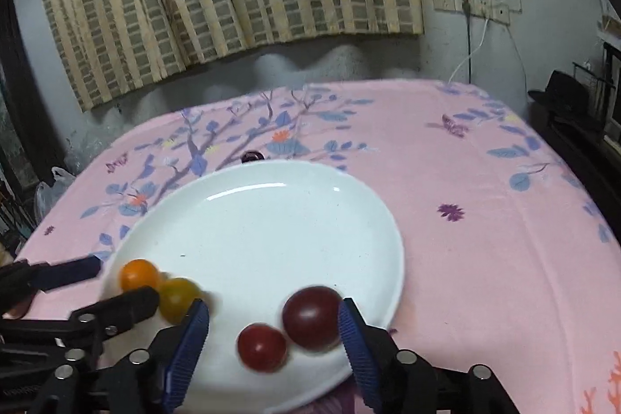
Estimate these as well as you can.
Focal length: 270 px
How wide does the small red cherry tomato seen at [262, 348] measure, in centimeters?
3.0 cm.
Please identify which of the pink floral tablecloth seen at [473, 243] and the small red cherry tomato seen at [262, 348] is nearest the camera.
The small red cherry tomato.
